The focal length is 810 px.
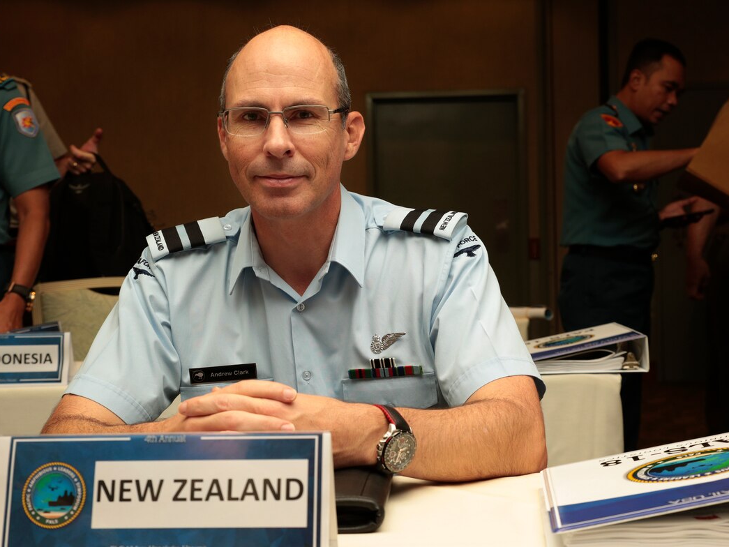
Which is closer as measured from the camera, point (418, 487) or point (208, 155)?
point (418, 487)

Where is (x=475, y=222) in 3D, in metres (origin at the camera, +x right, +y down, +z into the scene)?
(0.71, -0.32, 5.19)

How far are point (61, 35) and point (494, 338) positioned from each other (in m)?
4.73

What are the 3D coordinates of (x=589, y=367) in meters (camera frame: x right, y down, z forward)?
(0.50, 0.21, 1.81)

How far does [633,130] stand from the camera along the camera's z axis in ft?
9.75

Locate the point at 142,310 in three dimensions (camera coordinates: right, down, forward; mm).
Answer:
(-358, 59, 1315)

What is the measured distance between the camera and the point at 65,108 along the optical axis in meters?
5.12

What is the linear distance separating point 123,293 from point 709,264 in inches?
101

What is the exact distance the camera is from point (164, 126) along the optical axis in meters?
5.14

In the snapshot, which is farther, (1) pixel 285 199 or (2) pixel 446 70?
(2) pixel 446 70

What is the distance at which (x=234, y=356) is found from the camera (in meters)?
1.32

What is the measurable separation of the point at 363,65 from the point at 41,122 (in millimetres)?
2551

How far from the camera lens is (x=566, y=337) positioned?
1958 millimetres

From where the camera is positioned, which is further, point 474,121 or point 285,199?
point 474,121

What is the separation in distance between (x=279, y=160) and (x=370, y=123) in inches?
156

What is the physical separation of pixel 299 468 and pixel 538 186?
15.1 ft

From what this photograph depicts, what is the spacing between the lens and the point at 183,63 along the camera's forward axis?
202 inches

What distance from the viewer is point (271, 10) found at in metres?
5.13

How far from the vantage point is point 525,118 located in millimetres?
5048

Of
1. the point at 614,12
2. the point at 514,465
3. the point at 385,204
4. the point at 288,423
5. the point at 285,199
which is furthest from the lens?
the point at 614,12

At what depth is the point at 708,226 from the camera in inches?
127

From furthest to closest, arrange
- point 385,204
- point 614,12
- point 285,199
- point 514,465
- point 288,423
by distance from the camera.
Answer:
point 614,12 → point 385,204 → point 285,199 → point 514,465 → point 288,423

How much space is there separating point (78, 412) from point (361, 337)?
44cm
